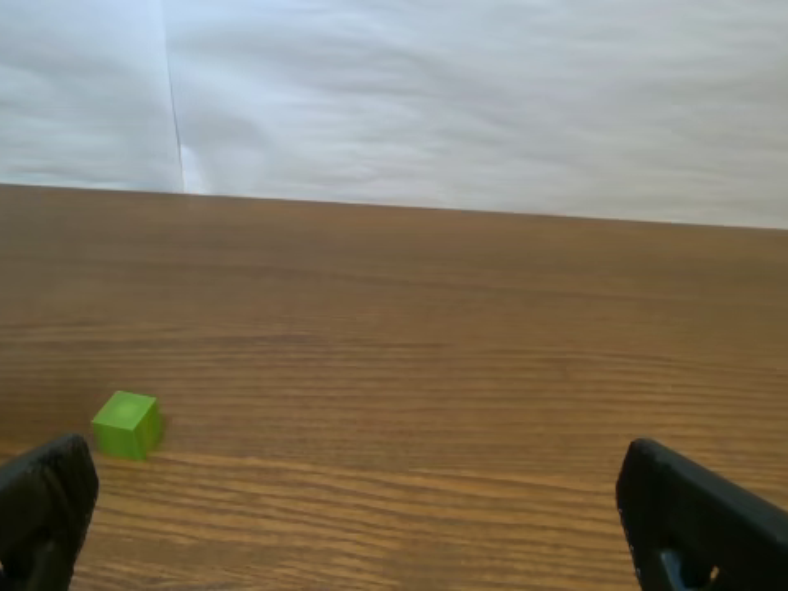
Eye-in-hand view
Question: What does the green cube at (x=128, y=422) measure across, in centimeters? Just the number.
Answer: 3.7

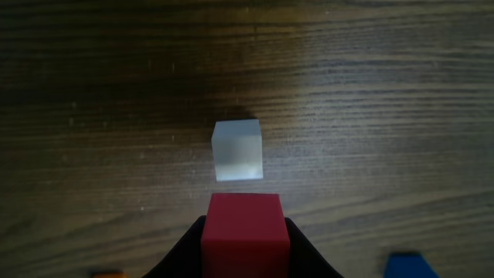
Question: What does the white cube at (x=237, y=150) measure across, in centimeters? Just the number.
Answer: 2.6

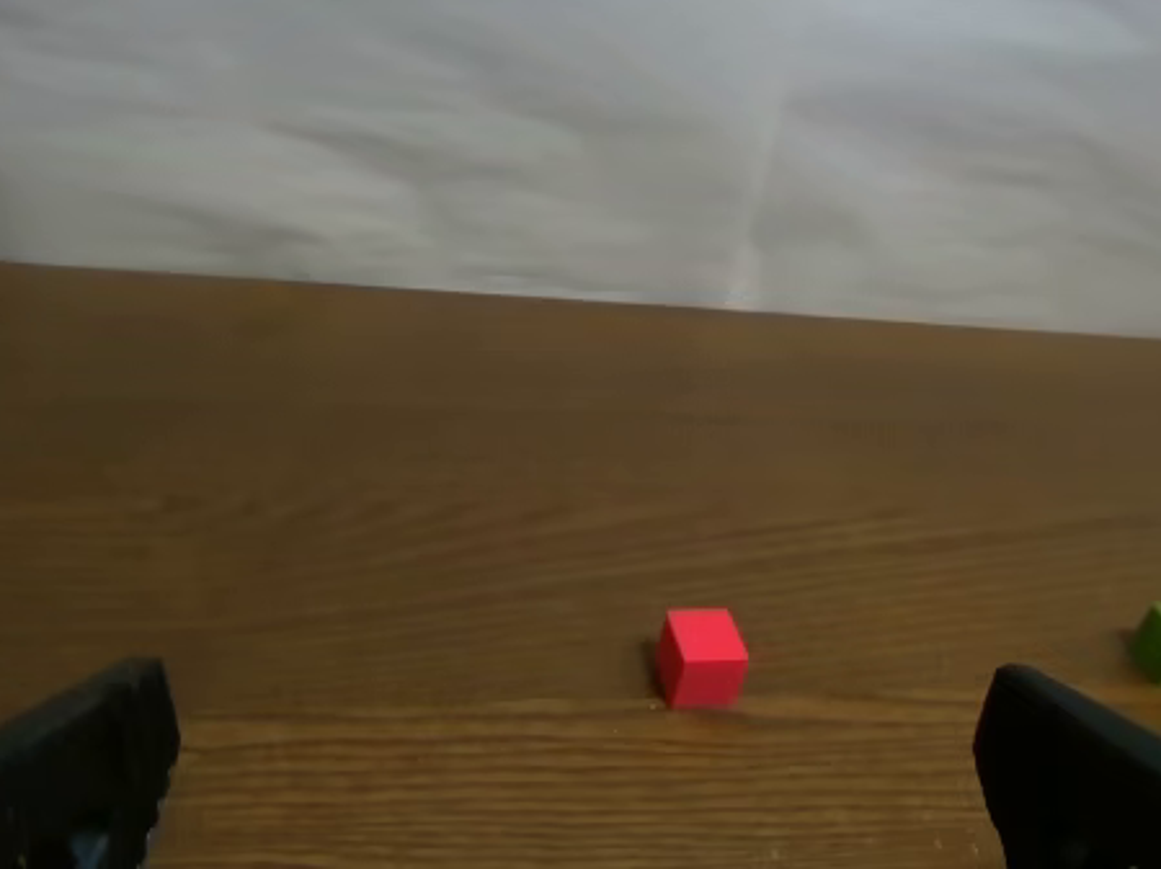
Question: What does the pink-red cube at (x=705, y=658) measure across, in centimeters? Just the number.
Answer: 3.5

